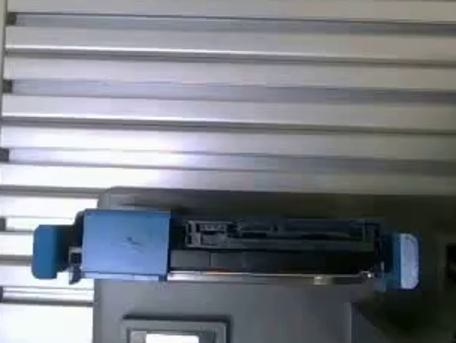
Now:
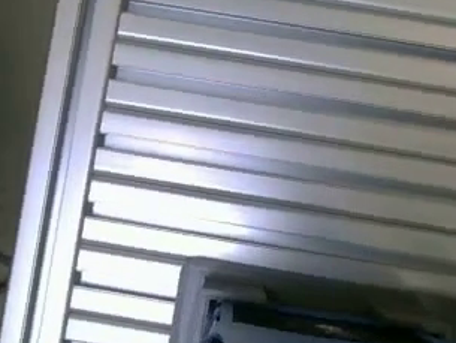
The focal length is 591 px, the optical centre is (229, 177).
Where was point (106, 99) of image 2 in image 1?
[7, 46]
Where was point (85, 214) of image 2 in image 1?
[0, 161]
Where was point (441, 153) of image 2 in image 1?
[343, 55]
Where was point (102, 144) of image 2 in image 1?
[9, 90]
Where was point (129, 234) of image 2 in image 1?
[45, 175]
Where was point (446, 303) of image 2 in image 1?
[366, 201]
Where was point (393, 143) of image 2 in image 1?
[294, 51]
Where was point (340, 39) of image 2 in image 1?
out of view
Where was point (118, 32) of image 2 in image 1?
out of view
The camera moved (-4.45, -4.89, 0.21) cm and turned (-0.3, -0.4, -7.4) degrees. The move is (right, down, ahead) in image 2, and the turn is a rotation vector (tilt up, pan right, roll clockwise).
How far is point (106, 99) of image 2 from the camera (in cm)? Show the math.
In image 1: (7, 46)
Lens distortion: small
Without the rotation = (7, 46) rotated by (0.3, 0.4, 7.4) degrees = (30, 16)
Shift in y = 16 − 99 = -83 px
Pixels from centre = 16 − 177 = -161 px
Depth = (focal length × move down − pixels from centre × move ahead) / shift = (591 × (-4.89) − (-161) × 0.21) / (-83) = (-2889.99 − (-33.81)) / (-83) = -2856.18 / (-83) = 34.4 cm
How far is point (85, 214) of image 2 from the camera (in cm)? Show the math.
In image 1: (0, 161)
Lens distortion: small
Without the rotation = (0, 161) rotated by (0.3, 0.4, 7.4) degrees = (9, 129)
Shift in y = 129 − 214 = -85 px
Pixels from centre = 129 − 177 = -48 px
Depth = (focal length × move down − pixels from centre × move ahead) / shift = (591 × (-4.89) − (-48) × 0.21) / (-85) = (-2889.99 − (-10.08)) / (-85) = -2879.91 / (-85) = 33.9 cm
